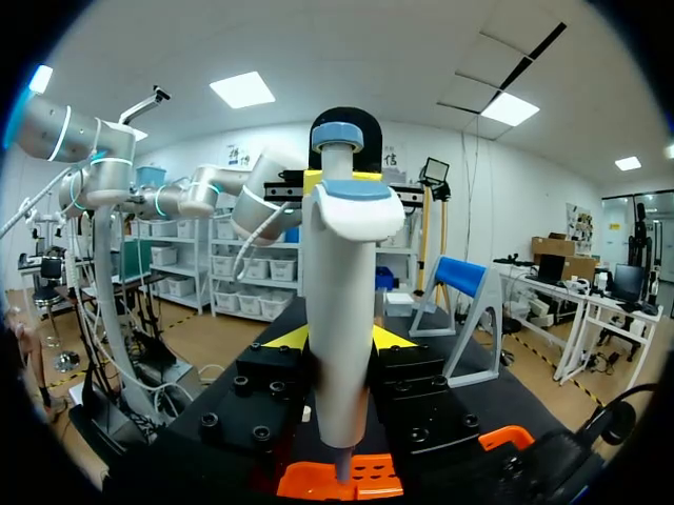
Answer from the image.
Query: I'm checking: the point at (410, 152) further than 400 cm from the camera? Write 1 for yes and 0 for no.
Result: 0
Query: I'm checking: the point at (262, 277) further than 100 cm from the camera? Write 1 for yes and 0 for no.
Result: 1
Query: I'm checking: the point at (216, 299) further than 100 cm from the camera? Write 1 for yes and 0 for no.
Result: 1
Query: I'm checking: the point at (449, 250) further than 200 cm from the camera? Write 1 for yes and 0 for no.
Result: 1
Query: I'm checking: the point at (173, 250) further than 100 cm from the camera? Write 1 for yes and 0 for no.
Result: 1
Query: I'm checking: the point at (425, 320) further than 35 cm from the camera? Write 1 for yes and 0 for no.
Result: 1
